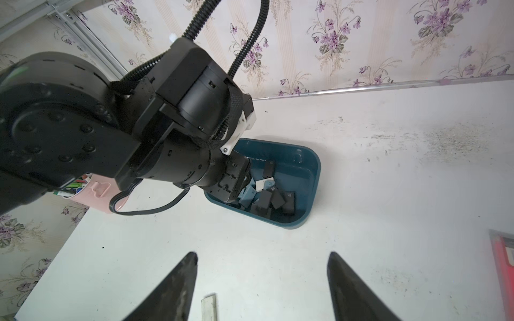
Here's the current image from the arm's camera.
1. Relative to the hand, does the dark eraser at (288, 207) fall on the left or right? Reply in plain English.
Horizontally, the dark eraser at (288, 207) is offset from the gripper to the right.
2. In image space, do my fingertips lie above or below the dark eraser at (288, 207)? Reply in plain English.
In the camera image, the fingertips are below the dark eraser at (288, 207).
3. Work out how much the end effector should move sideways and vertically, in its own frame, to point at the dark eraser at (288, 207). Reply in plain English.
The sideways and vertical offset from the gripper's axis to the dark eraser at (288, 207) is 2.3 inches right and 6.6 inches down.
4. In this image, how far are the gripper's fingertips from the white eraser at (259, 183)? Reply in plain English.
The Euclidean distance from the gripper fingertips to the white eraser at (259, 183) is 13.3 inches.
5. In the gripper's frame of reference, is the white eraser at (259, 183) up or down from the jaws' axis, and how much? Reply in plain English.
The up/down move of the end effector in its own frame that lines it up with the white eraser at (259, 183) is 6.0 inches down.
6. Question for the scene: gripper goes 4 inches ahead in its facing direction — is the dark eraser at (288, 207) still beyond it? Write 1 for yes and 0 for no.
1
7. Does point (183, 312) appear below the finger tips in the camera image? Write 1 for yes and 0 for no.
1.
